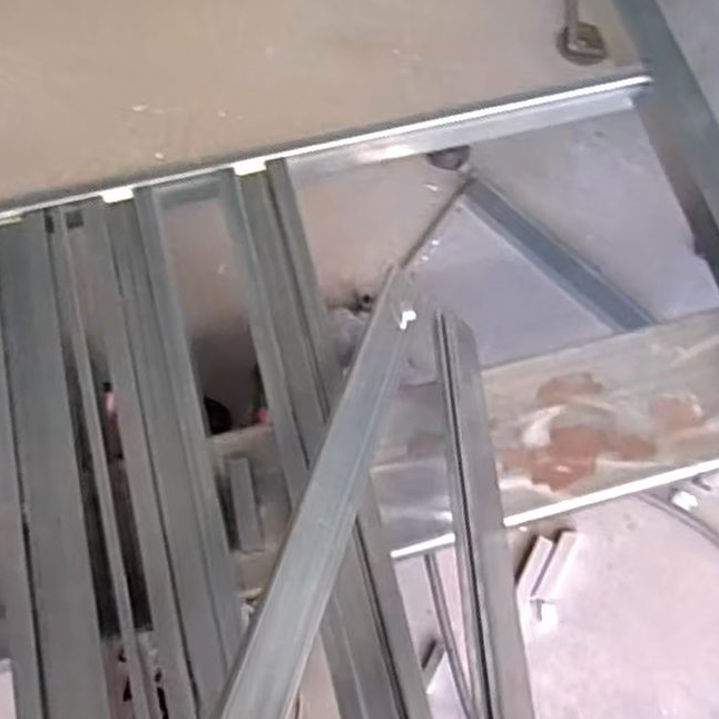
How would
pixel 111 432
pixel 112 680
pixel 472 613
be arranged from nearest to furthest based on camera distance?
pixel 472 613 → pixel 112 680 → pixel 111 432

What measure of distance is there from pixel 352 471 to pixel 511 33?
1.424 m

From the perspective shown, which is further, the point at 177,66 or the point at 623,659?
the point at 177,66

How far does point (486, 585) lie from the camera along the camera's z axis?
0.578 m

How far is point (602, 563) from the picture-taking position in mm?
1381

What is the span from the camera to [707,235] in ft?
2.725

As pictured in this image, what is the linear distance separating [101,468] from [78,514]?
0.139ft

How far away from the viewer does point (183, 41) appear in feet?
5.852

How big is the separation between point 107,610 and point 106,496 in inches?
3.60

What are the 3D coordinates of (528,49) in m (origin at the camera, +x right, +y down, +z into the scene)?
(0.351, -0.644, 1.762)

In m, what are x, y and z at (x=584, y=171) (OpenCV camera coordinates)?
(0.452, -0.376, 1.696)

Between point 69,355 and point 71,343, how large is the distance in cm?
1.2

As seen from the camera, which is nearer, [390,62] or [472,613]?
[472,613]

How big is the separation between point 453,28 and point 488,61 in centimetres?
13.5

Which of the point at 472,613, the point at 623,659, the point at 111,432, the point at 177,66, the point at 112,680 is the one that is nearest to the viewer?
the point at 472,613

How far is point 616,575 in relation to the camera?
1.373 meters

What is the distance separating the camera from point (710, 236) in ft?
2.708

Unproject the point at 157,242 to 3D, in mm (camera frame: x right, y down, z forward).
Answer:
(-189, -109, 788)

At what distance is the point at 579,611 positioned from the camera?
135.0cm

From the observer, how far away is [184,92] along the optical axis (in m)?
1.700

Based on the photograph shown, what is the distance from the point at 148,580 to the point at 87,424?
14.5cm

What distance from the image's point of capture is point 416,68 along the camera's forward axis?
177.3cm
